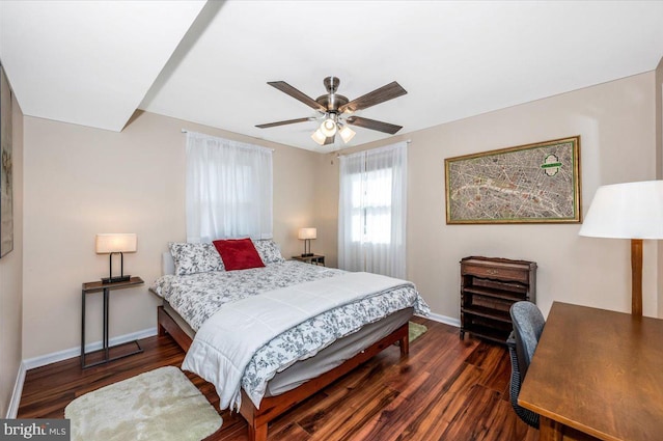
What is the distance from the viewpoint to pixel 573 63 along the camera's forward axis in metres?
2.22

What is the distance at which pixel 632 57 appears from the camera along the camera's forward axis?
7.04 feet

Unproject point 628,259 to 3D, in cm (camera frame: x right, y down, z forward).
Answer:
(259, 34, 242)

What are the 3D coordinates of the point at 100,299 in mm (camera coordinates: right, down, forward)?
(-2379, 811, 2846)

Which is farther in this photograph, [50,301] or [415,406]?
[50,301]

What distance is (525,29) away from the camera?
1805 millimetres

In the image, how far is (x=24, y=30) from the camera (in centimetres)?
139

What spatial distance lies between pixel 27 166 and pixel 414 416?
3.81 meters

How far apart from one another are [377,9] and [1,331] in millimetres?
2941

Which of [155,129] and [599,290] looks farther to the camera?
[155,129]

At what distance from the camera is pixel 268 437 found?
1.68m

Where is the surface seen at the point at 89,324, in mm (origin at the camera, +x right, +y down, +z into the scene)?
(-2436, 1046, 2789)

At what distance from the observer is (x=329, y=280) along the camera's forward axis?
8.45 ft

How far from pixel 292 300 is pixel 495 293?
218cm

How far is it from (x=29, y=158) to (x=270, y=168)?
8.31 ft

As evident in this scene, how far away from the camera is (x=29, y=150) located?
2499 millimetres

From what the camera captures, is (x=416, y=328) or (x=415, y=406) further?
(x=416, y=328)

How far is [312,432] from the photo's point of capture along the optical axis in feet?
5.65

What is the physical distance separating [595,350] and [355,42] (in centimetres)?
211

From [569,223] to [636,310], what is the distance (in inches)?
55.1

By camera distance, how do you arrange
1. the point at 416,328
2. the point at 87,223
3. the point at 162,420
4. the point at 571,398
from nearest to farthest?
the point at 571,398 → the point at 162,420 → the point at 87,223 → the point at 416,328

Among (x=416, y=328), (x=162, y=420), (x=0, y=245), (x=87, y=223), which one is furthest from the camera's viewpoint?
(x=416, y=328)

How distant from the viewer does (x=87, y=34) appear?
144 centimetres
